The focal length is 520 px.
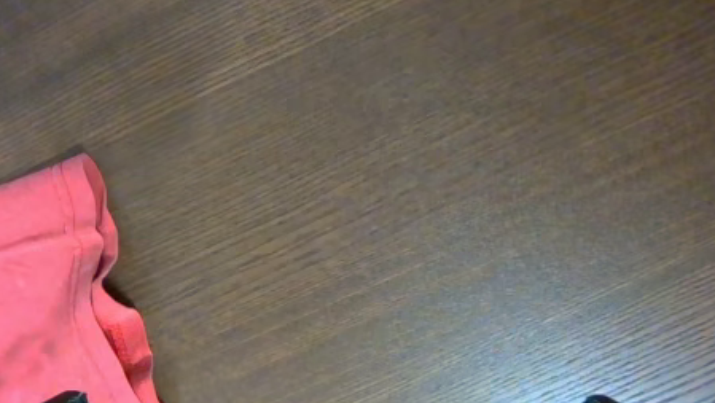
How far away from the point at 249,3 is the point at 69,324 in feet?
0.62

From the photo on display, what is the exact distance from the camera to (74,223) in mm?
258

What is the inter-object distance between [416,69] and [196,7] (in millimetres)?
118

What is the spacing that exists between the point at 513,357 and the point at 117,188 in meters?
0.22

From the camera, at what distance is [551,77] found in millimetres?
271

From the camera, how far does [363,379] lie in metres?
0.26

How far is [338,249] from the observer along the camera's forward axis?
0.26 meters

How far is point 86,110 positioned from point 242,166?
8.7 cm

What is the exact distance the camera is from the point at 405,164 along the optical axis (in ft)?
0.87

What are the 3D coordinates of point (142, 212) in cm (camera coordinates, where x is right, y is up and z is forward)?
(-11.1, -0.6, 26.1)

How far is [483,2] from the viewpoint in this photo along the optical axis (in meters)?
0.27

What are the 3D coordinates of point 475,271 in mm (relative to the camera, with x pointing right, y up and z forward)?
(59, -36, 264)

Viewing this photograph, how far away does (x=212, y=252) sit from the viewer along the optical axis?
261mm

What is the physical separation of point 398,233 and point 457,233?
1.18 inches

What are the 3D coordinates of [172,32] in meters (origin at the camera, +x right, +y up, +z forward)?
(-0.096, 0.087, 0.267)

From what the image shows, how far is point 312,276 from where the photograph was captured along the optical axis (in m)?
0.26

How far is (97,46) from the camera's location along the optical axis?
265 millimetres

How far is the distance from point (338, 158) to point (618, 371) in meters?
0.18
